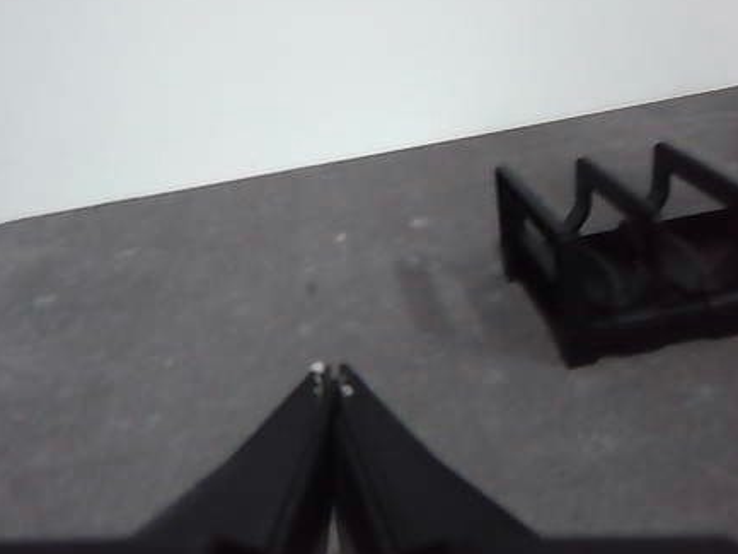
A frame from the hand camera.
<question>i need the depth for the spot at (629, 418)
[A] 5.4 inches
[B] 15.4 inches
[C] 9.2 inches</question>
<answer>B</answer>
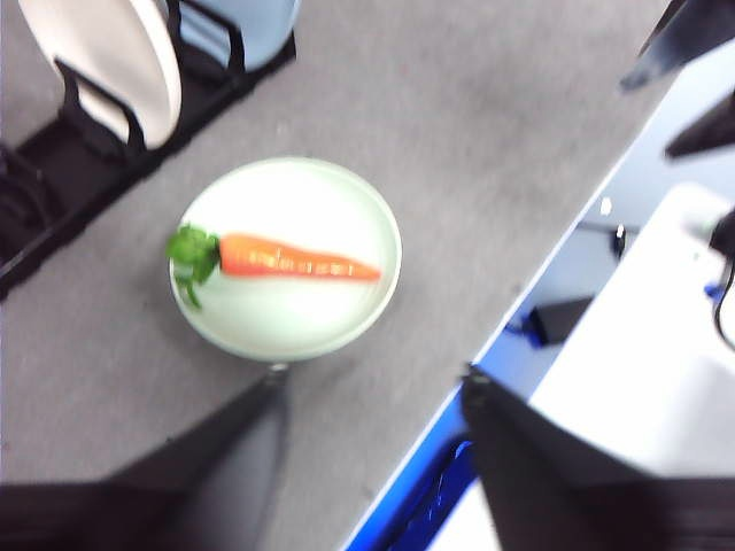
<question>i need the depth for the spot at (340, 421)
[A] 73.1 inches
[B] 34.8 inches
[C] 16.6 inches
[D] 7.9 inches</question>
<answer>C</answer>
